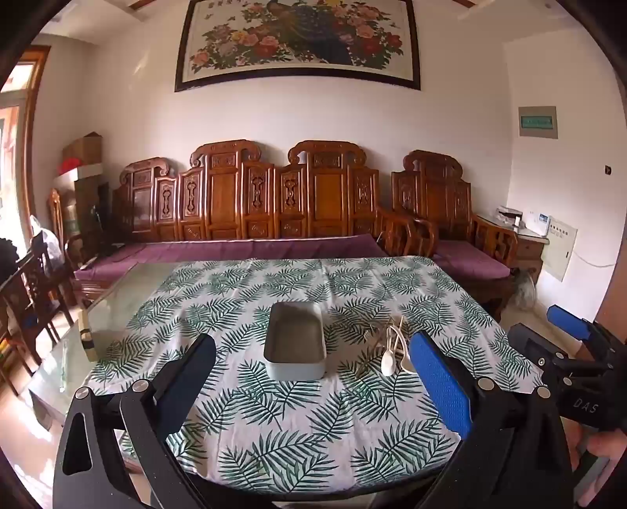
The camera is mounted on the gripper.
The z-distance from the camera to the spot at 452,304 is 68 centimeters.
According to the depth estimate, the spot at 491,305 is 119 centimeters from the camera.
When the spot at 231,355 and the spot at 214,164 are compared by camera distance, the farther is the spot at 214,164.
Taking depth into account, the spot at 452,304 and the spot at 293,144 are 137 centimeters apart.
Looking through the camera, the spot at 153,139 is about 136 centimeters away.
